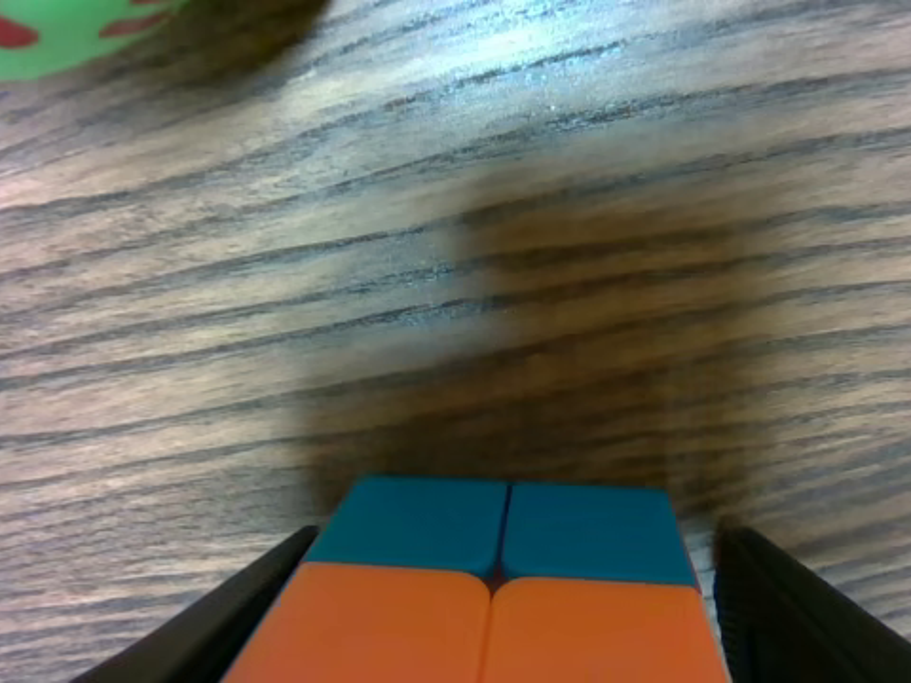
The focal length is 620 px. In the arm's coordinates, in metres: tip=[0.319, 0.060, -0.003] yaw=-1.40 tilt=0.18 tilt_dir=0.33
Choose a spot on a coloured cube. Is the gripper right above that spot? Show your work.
Coloured cube: pixel (589, 532)
Going straight down, the gripper lands at: (519, 536)
Gap right in the picture ≈ 0.010 m
Gap up in the picture ≈ 0.010 m
Picture right, in the arm's axes = (cos(yaw), sin(yaw)) = (cos(-1.40), sin(-1.40)) = (0.170, -0.985)
Picture up, in the arm's axes = (-sin(yaw), cos(yaw)) = (0.985, 0.170)
Move = gap right · picture right + gap up · picture up = 0.010 · (0.170, -0.985) + 0.010 · (0.985, 0.170) = (0.012, -0.008) m
Goal = tip + move = (0.319, 0.060) + (0.012, -0.008) = (0.331, 0.052) m
Length of the move = √(0.012² + (-0.008)²) = 0.014 m
Lined up (within 0.02 m)? 0.014 < 0.02, so yes
